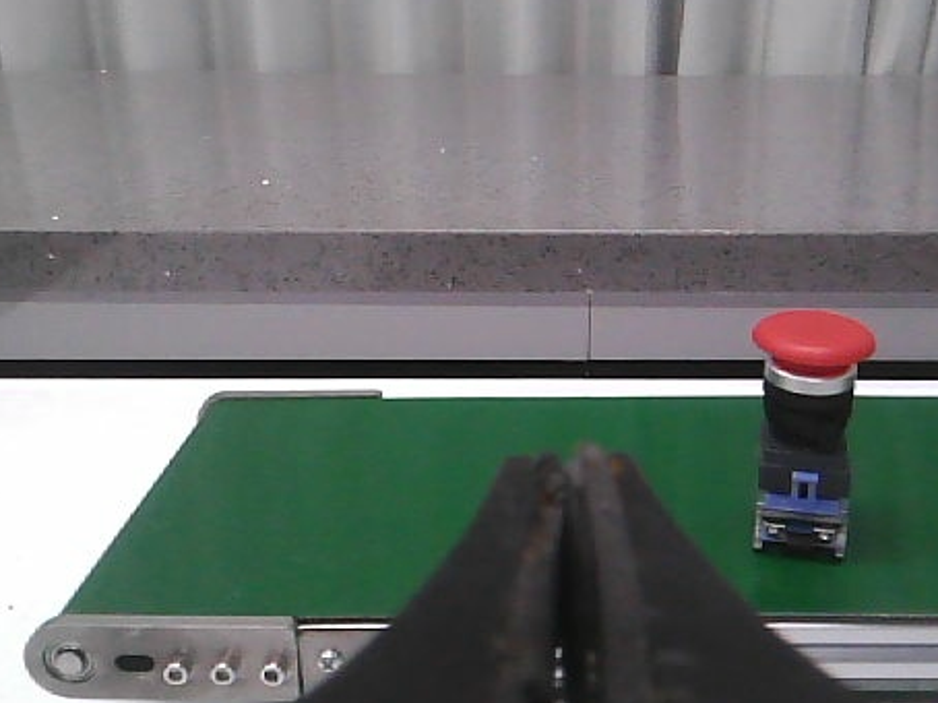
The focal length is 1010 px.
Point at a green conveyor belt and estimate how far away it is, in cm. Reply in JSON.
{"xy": [298, 505], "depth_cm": 36.9}
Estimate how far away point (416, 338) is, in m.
0.624
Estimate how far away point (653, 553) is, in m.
0.092
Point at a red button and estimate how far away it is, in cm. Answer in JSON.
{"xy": [806, 344], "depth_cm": 32.1}
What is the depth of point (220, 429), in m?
0.424
